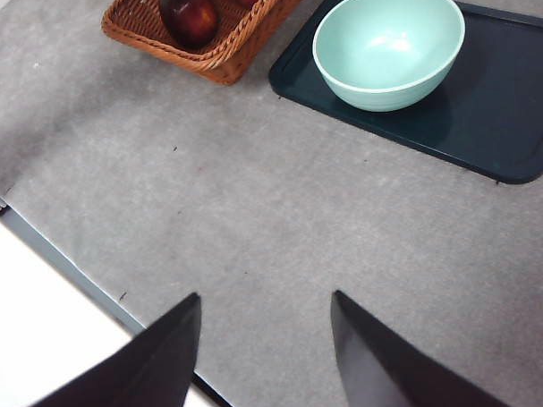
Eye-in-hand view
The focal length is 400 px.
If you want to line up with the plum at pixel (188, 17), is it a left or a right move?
left
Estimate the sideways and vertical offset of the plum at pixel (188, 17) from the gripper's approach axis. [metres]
0.082 meters left / 0.106 meters up
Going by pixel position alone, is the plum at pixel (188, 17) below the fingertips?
no
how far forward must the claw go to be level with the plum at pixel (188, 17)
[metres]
~0.381 meters
